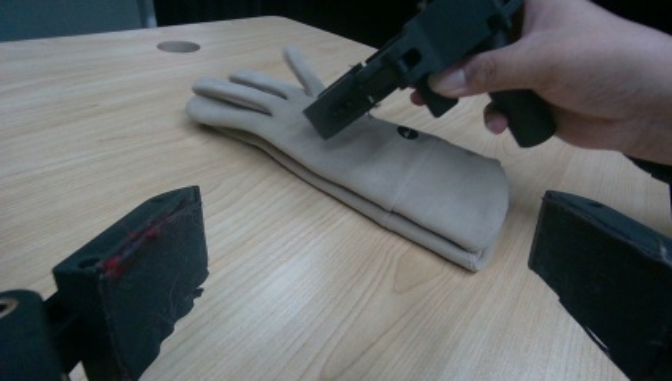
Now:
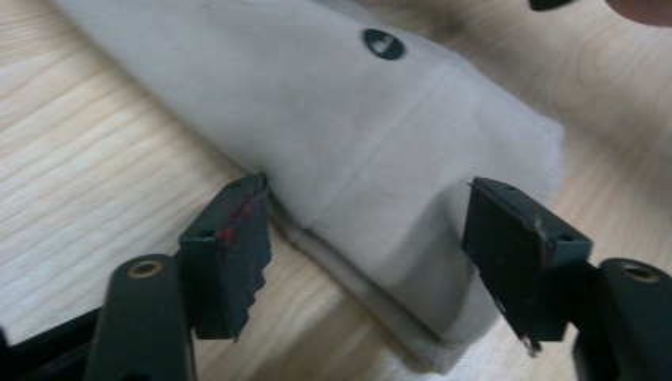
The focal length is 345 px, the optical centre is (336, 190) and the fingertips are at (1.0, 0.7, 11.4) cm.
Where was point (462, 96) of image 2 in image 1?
[447, 150]
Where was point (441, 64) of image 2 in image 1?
[434, 138]
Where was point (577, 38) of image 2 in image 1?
[499, 137]
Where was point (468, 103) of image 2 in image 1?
[451, 153]
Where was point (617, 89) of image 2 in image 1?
[531, 156]
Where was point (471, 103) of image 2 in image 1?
[452, 153]
